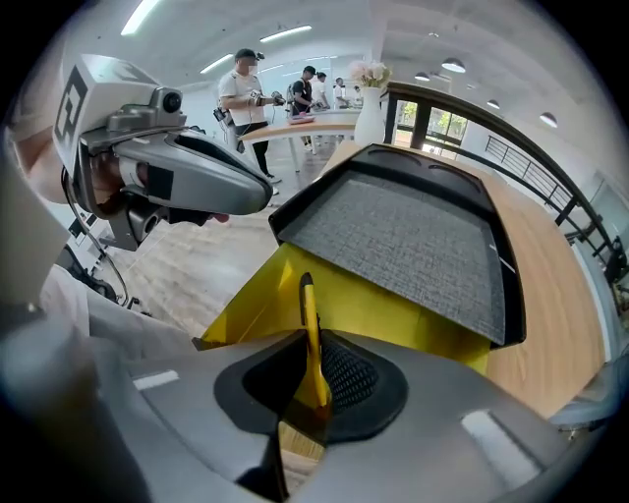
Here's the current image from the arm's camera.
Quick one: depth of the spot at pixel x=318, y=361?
Roughly 9.8cm.
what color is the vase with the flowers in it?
the vase is white.
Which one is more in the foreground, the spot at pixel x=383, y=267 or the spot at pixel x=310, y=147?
I'd say the spot at pixel x=383, y=267.
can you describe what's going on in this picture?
a gripper is up close at the bottom with a thin yellow piece between its fingers, in front of a black-rimmed box or tray with a gray textured panel and yellow sides. another gray gripper device is on the left, and a vase of flowers stands behind the box. a few people are standing around in the bright room in the background.
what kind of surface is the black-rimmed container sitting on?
a light wooden table
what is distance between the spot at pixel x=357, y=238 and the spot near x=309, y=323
I'd say 7.7cm.
